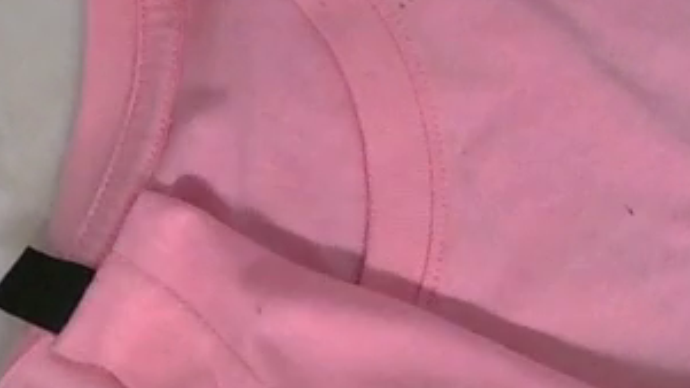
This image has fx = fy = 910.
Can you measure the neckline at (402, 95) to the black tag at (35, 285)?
around 3.9 in
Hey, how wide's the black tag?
around 0.7 in
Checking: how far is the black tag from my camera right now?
around 7.9 in
